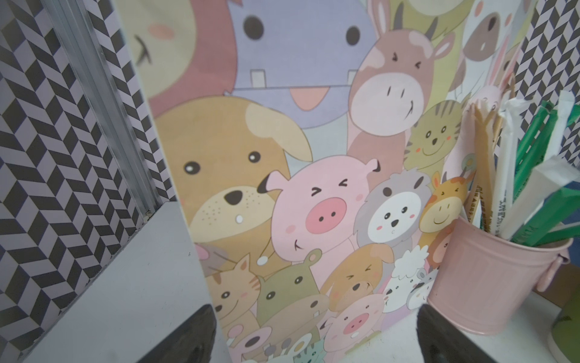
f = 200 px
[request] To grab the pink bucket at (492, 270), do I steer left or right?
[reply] Right.
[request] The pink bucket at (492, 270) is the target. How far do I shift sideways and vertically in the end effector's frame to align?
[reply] 6.5 in to the right and 1.9 in down.
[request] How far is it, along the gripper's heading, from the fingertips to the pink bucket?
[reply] Around 2.8 in.
